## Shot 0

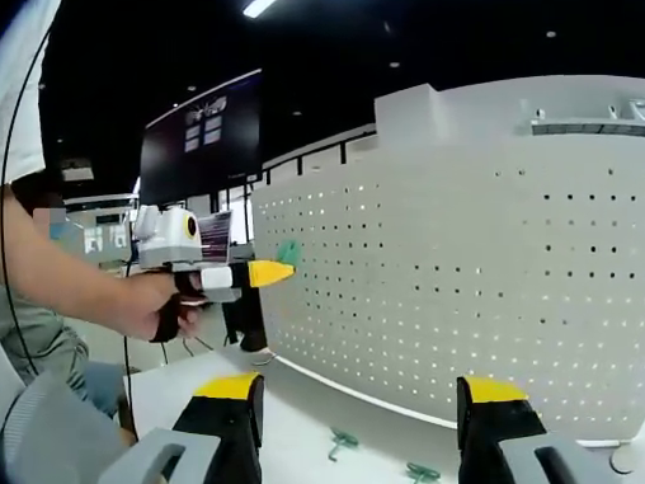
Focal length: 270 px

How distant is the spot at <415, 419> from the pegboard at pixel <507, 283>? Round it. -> 9 inches.
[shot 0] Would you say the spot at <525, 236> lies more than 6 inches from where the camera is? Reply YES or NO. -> YES.
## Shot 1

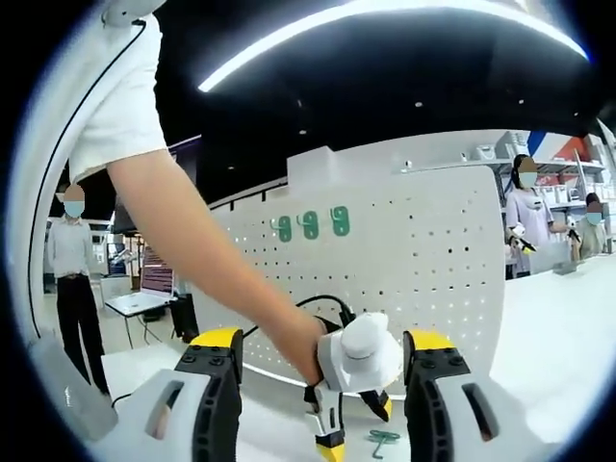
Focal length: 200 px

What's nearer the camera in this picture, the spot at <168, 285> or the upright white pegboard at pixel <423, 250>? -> The upright white pegboard at pixel <423, 250>.
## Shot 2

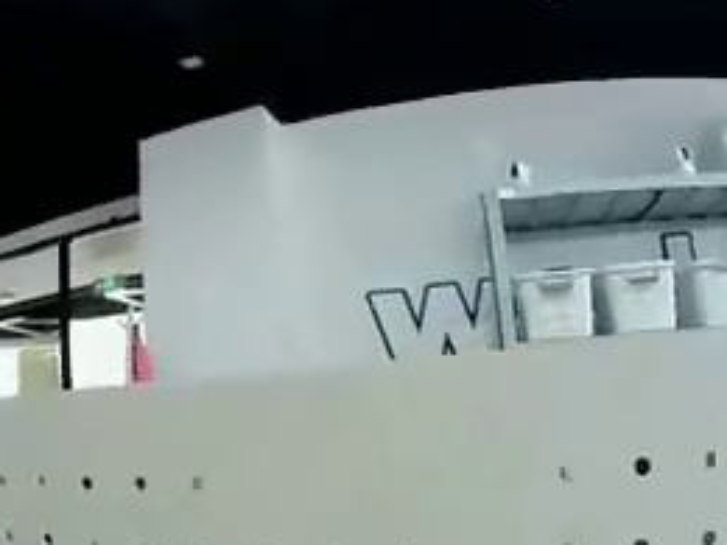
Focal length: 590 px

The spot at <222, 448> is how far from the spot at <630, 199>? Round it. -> 94 inches.
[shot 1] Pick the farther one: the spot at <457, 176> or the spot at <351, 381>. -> The spot at <457, 176>.
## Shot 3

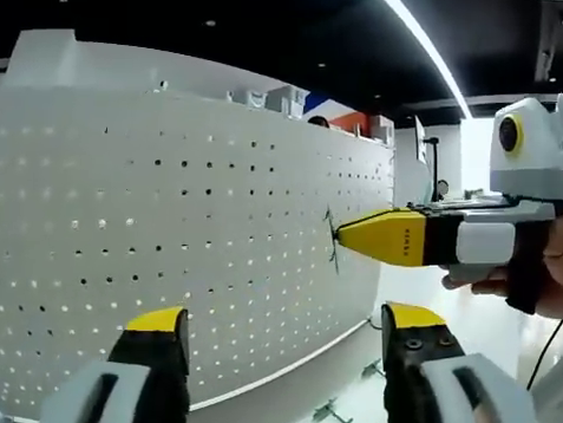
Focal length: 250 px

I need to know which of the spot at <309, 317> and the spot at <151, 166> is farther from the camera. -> The spot at <309, 317>.
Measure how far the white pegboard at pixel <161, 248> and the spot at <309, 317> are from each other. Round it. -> 10 inches.
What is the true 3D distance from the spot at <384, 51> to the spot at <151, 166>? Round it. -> 135 inches.
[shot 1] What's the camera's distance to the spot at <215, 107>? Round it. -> 77 inches.
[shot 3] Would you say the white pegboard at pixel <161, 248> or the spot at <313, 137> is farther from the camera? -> The spot at <313, 137>.
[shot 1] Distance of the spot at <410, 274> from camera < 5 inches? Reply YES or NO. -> NO.
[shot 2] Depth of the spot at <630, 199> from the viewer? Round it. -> 89 inches.
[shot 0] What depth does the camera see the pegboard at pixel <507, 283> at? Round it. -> 9 inches.
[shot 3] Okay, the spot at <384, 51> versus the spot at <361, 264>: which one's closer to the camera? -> The spot at <361, 264>.
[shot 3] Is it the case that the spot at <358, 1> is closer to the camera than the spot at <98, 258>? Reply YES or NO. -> NO.
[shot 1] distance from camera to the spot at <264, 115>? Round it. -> 89 inches.
